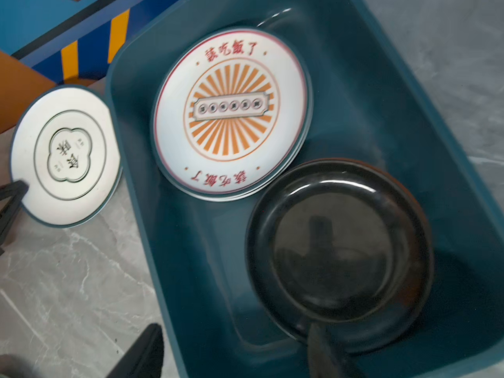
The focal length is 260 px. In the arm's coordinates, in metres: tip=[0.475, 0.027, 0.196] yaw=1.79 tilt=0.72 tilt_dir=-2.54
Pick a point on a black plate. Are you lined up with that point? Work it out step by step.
Black plate: pixel (339, 240)
Going straight down, the gripper lands at: (289, 283)
Offset right in the image ≈ 0.044 m
Offset up in the image ≈ 0.036 m
Image right, in the arm's axes = (cos(yaw), sin(yaw)) = (cos(1.79), sin(1.79)) = (-0.217, 0.976)
Image up, in the arm's axes = (-sin(yaw), cos(yaw)) = (-0.976, -0.217)
Move = offset right × image right + offset up × image up = 0.044 × (-0.217, 0.976) + 0.036 × (-0.976, -0.217) = (-0.045, 0.035) m
Target = tip + move = (0.475, 0.027) + (-0.045, 0.035) = (0.430, 0.062) m
Length of the move = √((-0.045)² + 0.035²) = 0.057 m
Lined up (within 0.02 m)? 0.057 ≥ 0.02, so no
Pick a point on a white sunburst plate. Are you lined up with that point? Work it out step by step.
White sunburst plate: pixel (231, 117)
Going straight down, the gripper lands at: (289, 283)
Offset right in the image ≈ -0.059 m
Offset up in the image ≈ 0.160 m
Image right, in the arm's axes = (cos(yaw), sin(yaw)) = (cos(1.79), sin(1.79)) = (-0.217, 0.976)
Image up, in the arm's axes = (-sin(yaw), cos(yaw)) = (-0.976, -0.217)
Move = offset right × image right + offset up × image up = -0.059 × (-0.217, 0.976) + 0.160 × (-0.976, -0.217) = (-0.143, -0.092) m
Target = tip + move = (0.475, 0.027) + (-0.143, -0.092) = (0.332, -0.065) m
Length of the move = √((-0.143)² + (-0.092)²) = 0.170 m
Lined up (within 0.02 m)? 0.170 ≥ 0.02, so no
